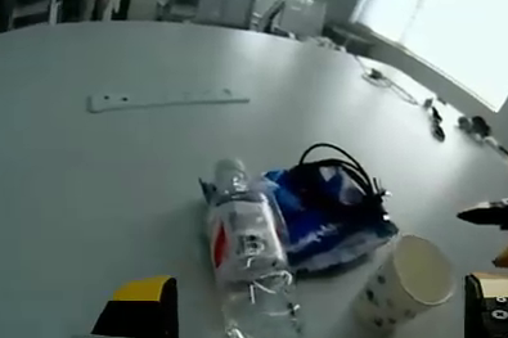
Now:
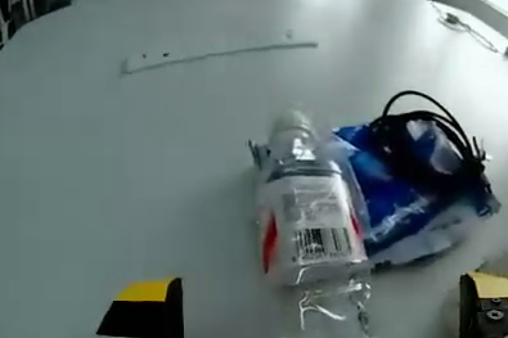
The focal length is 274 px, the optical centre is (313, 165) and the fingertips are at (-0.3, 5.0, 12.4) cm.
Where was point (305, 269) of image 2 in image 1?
[251, 259]
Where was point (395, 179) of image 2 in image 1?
[309, 210]
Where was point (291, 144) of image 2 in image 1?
[232, 180]
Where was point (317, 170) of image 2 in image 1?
[251, 198]
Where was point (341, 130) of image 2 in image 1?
[268, 174]
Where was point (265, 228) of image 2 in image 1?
[215, 236]
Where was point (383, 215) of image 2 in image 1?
[300, 236]
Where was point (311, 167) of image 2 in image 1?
[248, 196]
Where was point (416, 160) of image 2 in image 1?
[326, 195]
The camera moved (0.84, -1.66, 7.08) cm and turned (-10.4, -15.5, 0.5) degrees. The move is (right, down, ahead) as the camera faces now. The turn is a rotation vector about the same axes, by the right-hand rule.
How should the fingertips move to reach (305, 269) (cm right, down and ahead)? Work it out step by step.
In image 1: (251, 259)
Lens distortion: small
Without the rotation = (251, 259) rotated by (10.4, 15.5, -0.5) degrees = (328, 205)
Disparity in y = 205 − 269 = -64 px
Pixels from centre = 205 − 165 = 40 px
Depth = (focal length × move down − pixels from centre × move ahead) ÷ disparity = (274 × (-1.66) − 40 × 7.08) ÷ (-64) = (-454.84 − 283.2) ÷ (-64) = -738.04 ÷ (-64) = 11.5 cm
Right of the camera ≈ -0.4 cm
Down from the camera ≈ 4.6 cm
Offset = (right, down, depth) − fingertips = (-0.4, 4.6, 11.5) − (-0.3, 5.0, 12.4) = (-0.1, -0.4, -0.9) cm
Between the fingers? yes
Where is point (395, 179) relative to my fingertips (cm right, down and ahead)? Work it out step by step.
In image 1: (309, 210)
Lens distortion: small
Without the rotation = (309, 210) rotated by (10.4, 15.5, -0.5) degrees = (385, 160)
Disparity in y = 160 − 179 = -19 px
Pixels from centre = 160 − 165 = -5 px
Depth = (focal length × move down − pixels from centre × move ahead) ÷ disparity = (274 × (-1.66) − (-5) × 7.08) ÷ (-19) = (-454.84 − (-35.4)) ÷ (-19) = -419.44 ÷ (-19) = 22.1 cm
Right of the camera ≈ 6.8 cm
Down from the camera ≈ 1.2 cm
Offset = (right, down, depth) − fingertips = (6.8, 1.2, 22.1) − (-0.3, 5.0, 12.4) = (7.1, -3.8, 9.7) cm
Between the fingers? no
